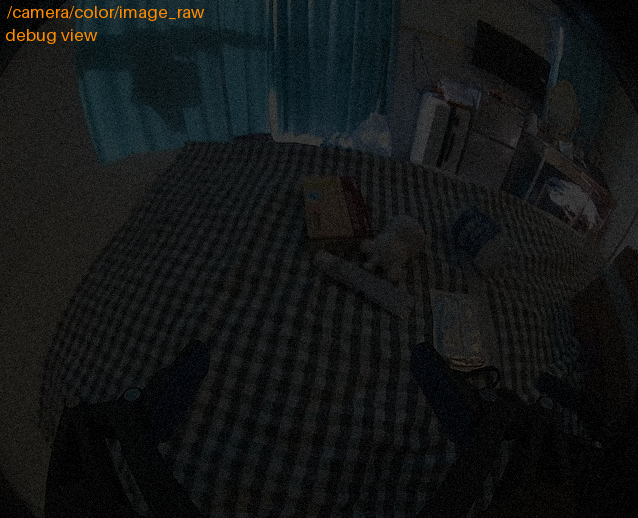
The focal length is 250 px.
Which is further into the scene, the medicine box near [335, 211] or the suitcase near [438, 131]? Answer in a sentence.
In this photo, of the medicine box near [335, 211] and the suitcase near [438, 131], the more distant one is the suitcase.
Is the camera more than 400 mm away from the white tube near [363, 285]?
No.
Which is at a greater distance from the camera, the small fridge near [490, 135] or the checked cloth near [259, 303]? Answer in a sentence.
In terms of distance to the camera, between the small fridge near [490, 135] and the checked cloth near [259, 303] the larger belongs to the small fridge.
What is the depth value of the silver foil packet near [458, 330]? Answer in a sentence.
The depth of the silver foil packet near [458, 330] is 215 mm.
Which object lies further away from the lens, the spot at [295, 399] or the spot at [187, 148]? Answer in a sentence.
In terms of distance to the camera, between the spot at [295, 399] and the spot at [187, 148] the larger belongs to the spot at [187, 148].
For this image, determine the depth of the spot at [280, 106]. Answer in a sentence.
The distance between the lens and the spot at [280, 106] is 1669 mm.
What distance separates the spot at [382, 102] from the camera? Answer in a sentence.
The spot at [382, 102] lies at roughly 1491 mm from the camera.
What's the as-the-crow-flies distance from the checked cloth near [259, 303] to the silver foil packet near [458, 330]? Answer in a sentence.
The distance separating the checked cloth near [259, 303] and the silver foil packet near [458, 330] is roughly 206 mm.
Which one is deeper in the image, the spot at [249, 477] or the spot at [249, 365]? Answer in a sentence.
Depth comparison of the spot at [249, 365] and the spot at [249, 477]: the farther is the spot at [249, 365].
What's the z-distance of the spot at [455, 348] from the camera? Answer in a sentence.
Relative to the camera, the spot at [455, 348] sits at a depth of 202 mm.
